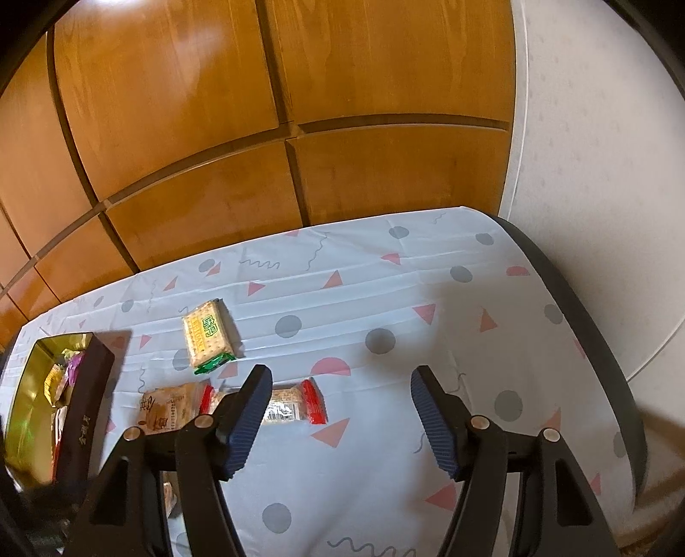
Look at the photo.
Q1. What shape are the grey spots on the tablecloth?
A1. The grey spots are round.

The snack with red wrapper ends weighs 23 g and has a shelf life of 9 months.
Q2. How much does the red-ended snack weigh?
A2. 23 g

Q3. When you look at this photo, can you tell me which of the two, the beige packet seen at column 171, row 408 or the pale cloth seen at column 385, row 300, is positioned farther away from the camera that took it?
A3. The pale cloth

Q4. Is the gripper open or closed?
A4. The gripper is open.

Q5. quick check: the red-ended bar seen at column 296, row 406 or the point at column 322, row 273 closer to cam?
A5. The red-ended bar seen at column 296, row 406

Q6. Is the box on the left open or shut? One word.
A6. Open

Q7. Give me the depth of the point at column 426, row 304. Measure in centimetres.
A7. 29.1 centimetres

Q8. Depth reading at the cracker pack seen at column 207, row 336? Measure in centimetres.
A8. 27.3 centimetres

